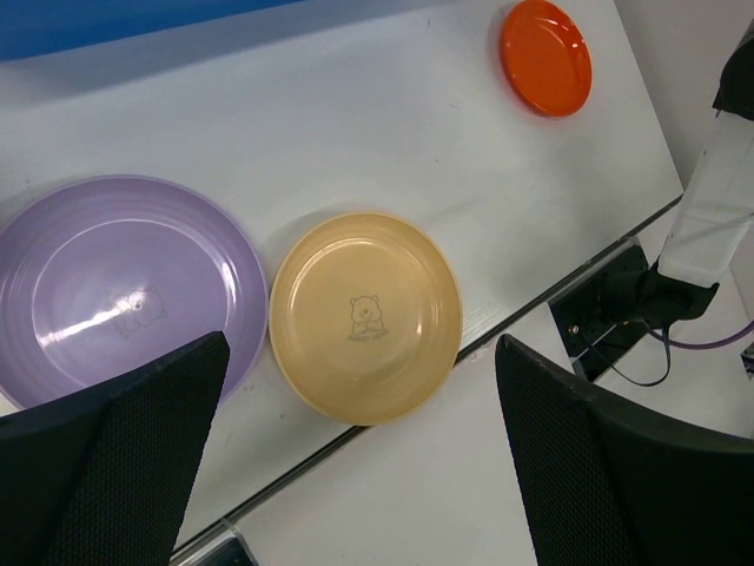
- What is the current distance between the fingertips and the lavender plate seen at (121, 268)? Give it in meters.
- It's 0.290 m.
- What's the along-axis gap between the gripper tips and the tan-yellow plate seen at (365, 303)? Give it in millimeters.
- About 193 mm, forward only.
